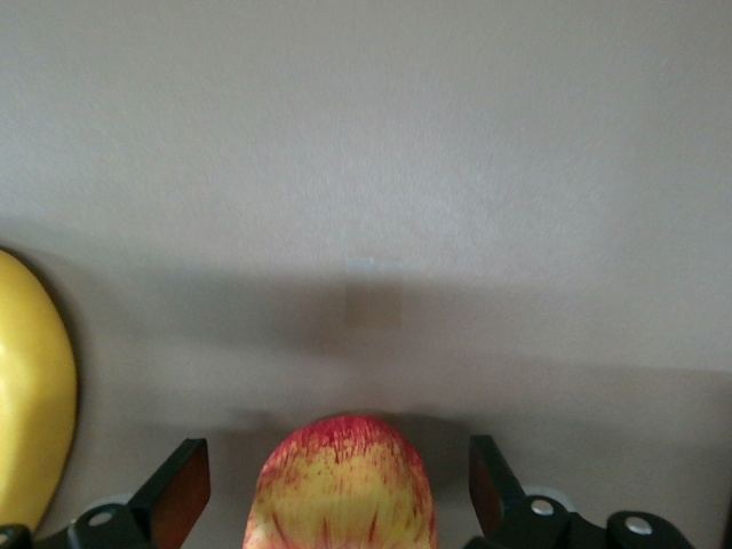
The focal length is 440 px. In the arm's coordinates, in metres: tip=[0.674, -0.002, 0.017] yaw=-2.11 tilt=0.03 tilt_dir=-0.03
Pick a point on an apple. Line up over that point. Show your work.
Apple: at (339, 486)
Where the gripper would land: (341, 447)
Error right in the picture ≈ 0.002 m
Error up in the picture ≈ -0.003 m
Picture right, in the arm's axes = (cos(yaw), sin(yaw)) = (cos(-2.11), sin(-2.11)) = (-0.513, -0.858)
Picture up, in the arm's axes = (-sin(yaw), cos(yaw)) = (0.858, -0.513)
Move = error right * picture right + error up * picture up = 0.002 * (-0.513, -0.858) + (-0.003) * (0.858, -0.513) = (-0.004, 0.000) m
New position = tip + move = (0.674, -0.002) + (-0.004, 0.000) = (0.670, -0.002) m
Distance to move = sqrt((-0.004)^2 + 0.000^2) = 0.004 m
Lined up to begin with (within 0.02 m)? 0.004 < 0.02, so yes
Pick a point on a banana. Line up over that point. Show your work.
Banana: at (33, 389)
Where the gripper would land: (341, 447)
Error right in the picture ≈ -0.114 m
Error up in the picture ≈ 0.024 m
Picture right, in the arm's axes = (cos(yaw), sin(yaw)) = (cos(-2.11), sin(-2.11)) = (-0.513, -0.858)
Picture up, in the arm's axes = (-sin(yaw), cos(yaw)) = (0.858, -0.513)
Move = error right * picture right + error up * picture up = -0.114 * (-0.513, -0.858) + 0.024 * (0.858, -0.513) = (0.079, 0.085) m
New position = tip + move = (0.674, -0.002) + (0.079, 0.085) = (0.753, 0.083) m
Distance to move = sqrt(0.079^2 + 0.085^2) = 0.116 m
Lined up to begin with (within 0.02 m)? 0.116 >= 0.02, so no
